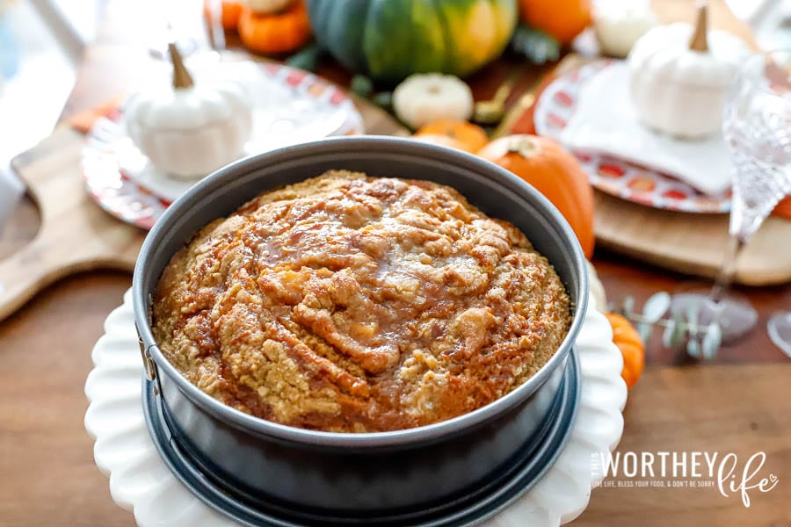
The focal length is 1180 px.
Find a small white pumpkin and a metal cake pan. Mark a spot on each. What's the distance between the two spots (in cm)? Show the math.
Small white pumpkin: at (190, 123), depth ~ 83.1 cm
Metal cake pan: at (382, 452), depth ~ 56.8 cm
Difference in the image plane ~ 23.5 cm
Depth difference = 83.1 - 56.8 = 26.3 cm
Total distance = sqrt(difference in the image plane**2 + depth difference**2) = sqrt(23.5**2 + 26.3**2) = 35.3 cm
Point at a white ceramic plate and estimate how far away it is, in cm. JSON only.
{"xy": [628, 143], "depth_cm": 88.5}
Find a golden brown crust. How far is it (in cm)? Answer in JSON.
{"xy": [358, 305], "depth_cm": 61.9}
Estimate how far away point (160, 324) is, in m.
0.64
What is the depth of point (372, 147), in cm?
69.9
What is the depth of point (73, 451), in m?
0.72
